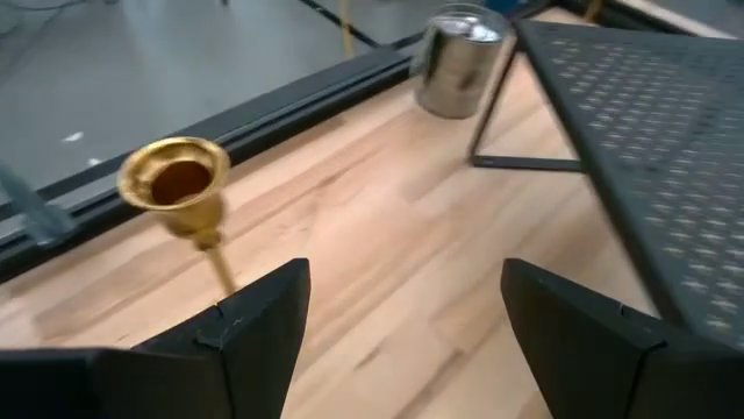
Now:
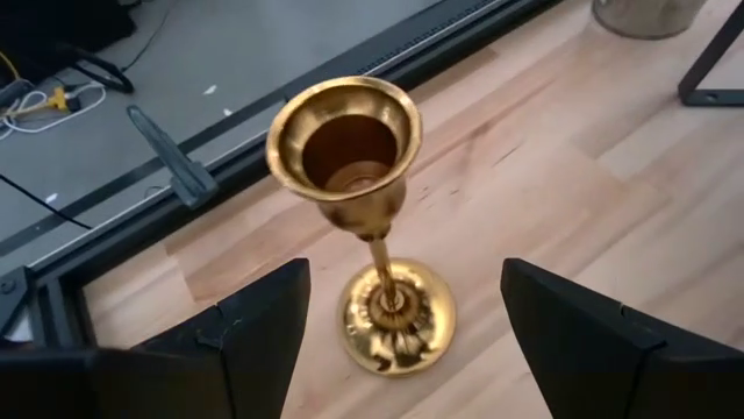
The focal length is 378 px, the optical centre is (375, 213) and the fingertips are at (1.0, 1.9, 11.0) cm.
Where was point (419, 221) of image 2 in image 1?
[274, 252]
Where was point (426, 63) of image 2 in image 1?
[281, 127]
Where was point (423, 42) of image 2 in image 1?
[281, 110]
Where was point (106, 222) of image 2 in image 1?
out of view
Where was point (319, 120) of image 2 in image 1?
[160, 163]
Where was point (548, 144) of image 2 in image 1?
[379, 193]
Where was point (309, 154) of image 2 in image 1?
[156, 186]
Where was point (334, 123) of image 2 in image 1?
[171, 166]
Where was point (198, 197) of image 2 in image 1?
[54, 237]
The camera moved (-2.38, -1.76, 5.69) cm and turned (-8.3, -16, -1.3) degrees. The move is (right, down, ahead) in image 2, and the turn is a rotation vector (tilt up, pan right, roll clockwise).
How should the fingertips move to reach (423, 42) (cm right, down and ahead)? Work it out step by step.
In image 1: (281, 110)
Lens distortion: small
Corrected for the turn = (281, 110) rotated by (8.3, 16, 1.3) degrees = (390, 51)
Parallax in x = 390 − 423 = -33 px
Pixels from centre = 390 − 375 = 15 px
Depth = (focal length × move right − pixels from centre × move ahead) / parallax = (378 × (-2.38) − 15 × 5.69) / (-33) = (-899.64 − 85.35) / (-33) = -984.99 / (-33) = 29.8 cm
Right of the camera ≈ 3.9 cm
Down from the camera ≈ -13.6 cm
From the fingertips = (right, down, depth) − fingertips = (3.9, -13.6, 29.8) − (1.0, 1.9, 11.0) = (2.9, -15.5, 18.8) cm
Between the fingers? no
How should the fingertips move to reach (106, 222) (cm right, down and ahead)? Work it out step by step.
In image 1: out of view, so can't triangulate
Depth ≈ 24.9 cm
Right of the camera ≈ -18.0 cm
Down from the camera ≈ 0.6 cm
From the fingertips = (right, down, depth) − fingertips = (-18.0, 0.6, 24.9) − (1.0, 1.9, 11.0) = (-19.0, -1.3, 13.9) cm
Between the fingers? no
